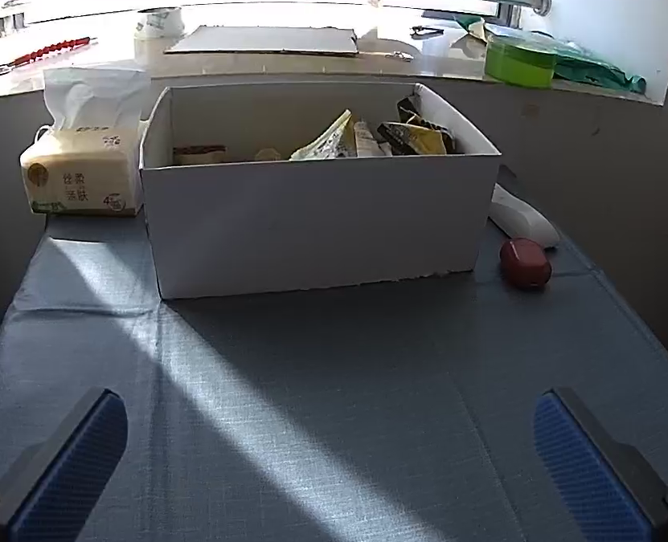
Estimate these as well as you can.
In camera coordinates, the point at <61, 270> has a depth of 41.0 centimeters.
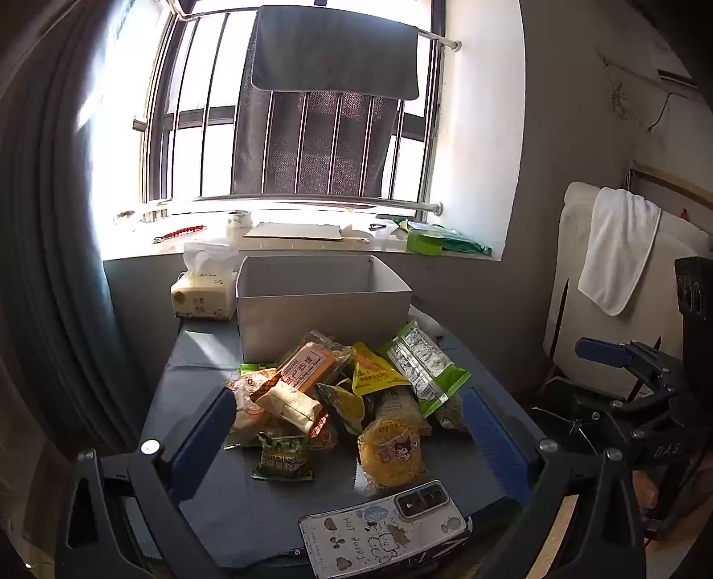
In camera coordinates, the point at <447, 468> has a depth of 28.0 centimeters.
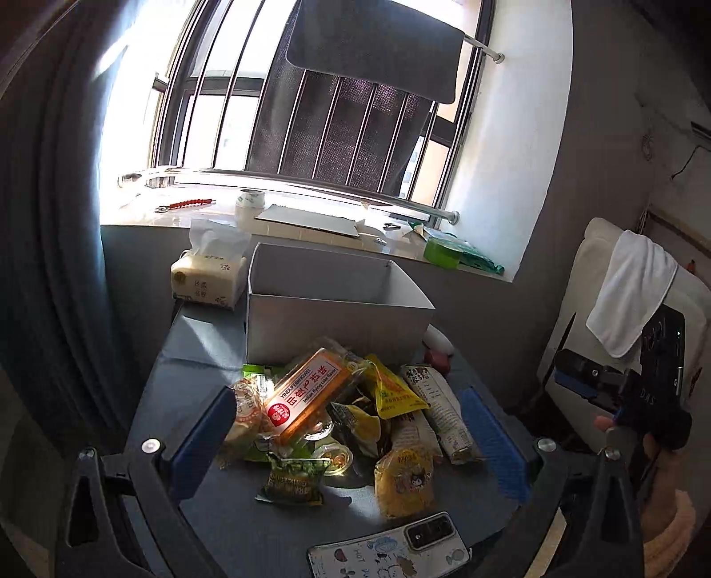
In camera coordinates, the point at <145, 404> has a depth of 26.0 centimeters.
